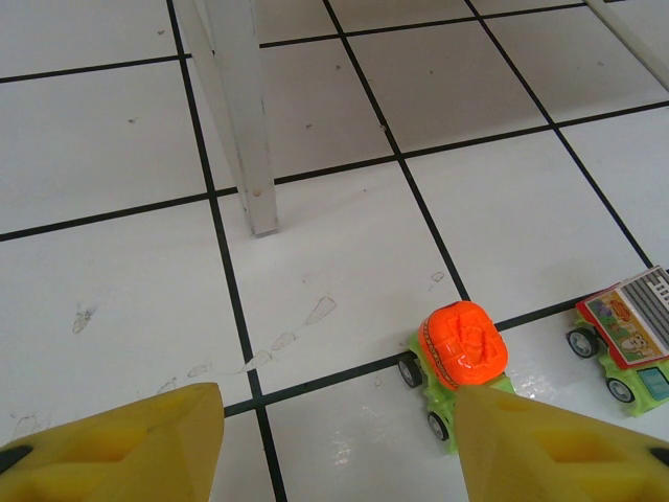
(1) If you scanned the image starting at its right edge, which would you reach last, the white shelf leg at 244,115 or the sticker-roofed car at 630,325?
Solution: the white shelf leg
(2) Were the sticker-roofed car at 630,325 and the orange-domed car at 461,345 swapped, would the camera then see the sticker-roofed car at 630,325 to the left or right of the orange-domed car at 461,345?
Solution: left
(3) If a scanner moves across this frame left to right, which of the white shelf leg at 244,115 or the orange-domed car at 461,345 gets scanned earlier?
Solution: the white shelf leg
